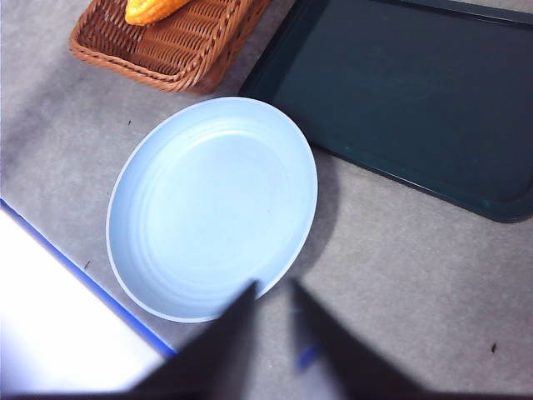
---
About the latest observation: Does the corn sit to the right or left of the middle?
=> Left
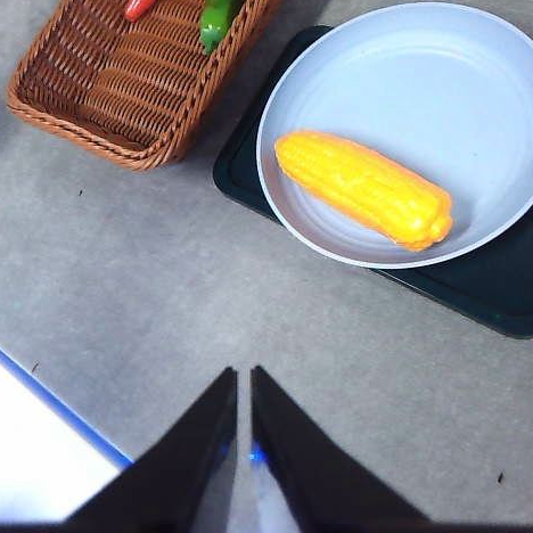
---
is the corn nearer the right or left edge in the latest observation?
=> Right
